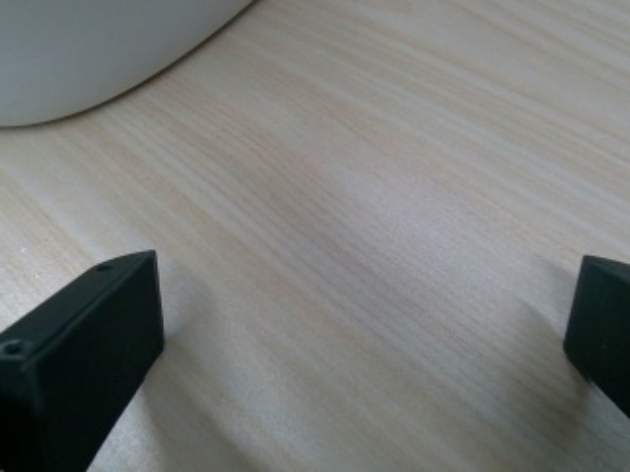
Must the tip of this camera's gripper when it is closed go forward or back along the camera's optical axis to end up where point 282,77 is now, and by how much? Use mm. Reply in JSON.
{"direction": "forward", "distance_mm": 23}

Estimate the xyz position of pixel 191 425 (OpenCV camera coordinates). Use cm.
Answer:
(-2.6, 4.0, 9.0)

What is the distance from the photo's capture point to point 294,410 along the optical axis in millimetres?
91

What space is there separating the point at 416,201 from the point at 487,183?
21mm

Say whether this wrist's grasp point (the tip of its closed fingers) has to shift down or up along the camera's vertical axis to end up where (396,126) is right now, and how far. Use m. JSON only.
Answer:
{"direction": "up", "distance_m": 0.039}

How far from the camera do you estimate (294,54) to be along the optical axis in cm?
14.0

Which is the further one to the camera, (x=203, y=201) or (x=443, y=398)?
(x=203, y=201)

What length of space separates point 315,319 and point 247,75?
82 millimetres

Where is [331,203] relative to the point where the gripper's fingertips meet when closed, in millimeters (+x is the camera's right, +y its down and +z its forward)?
(-6, -15, 2)

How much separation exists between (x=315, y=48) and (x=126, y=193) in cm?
7.6

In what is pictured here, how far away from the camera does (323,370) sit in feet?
0.311

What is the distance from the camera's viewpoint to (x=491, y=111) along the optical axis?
0.421 feet

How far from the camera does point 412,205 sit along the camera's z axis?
0.114m

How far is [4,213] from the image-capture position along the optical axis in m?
0.114

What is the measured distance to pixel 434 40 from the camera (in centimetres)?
14.3

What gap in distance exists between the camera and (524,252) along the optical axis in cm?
10.7

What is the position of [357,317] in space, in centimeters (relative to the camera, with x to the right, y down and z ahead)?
(1.0, 1.9, 10.0)

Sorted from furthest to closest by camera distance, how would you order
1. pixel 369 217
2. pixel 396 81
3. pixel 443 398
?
pixel 396 81
pixel 369 217
pixel 443 398

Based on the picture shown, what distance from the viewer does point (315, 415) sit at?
91mm

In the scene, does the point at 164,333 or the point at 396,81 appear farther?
the point at 396,81

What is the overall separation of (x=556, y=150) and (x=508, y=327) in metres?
0.057

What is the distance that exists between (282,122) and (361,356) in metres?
0.071

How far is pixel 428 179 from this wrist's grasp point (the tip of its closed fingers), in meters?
0.031

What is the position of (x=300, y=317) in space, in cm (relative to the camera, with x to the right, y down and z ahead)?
(-0.3, 1.9, 10.0)

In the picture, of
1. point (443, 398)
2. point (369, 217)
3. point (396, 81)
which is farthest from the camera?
point (396, 81)

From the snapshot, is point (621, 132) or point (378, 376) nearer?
point (378, 376)
